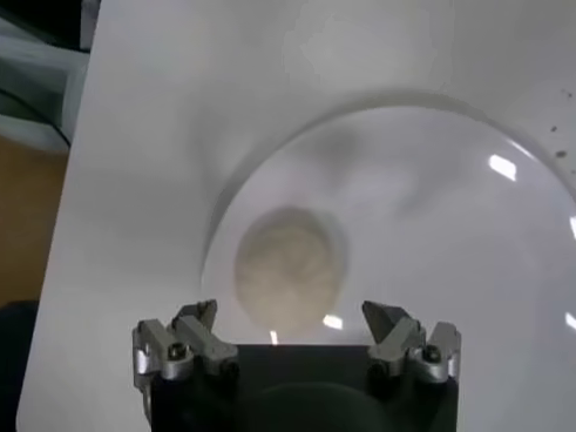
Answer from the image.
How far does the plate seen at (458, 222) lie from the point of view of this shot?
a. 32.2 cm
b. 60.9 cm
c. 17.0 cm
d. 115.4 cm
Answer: a. 32.2 cm
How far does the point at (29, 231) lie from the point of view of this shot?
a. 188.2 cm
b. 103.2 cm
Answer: b. 103.2 cm
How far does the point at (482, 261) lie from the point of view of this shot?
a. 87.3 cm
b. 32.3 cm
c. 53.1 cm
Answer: b. 32.3 cm
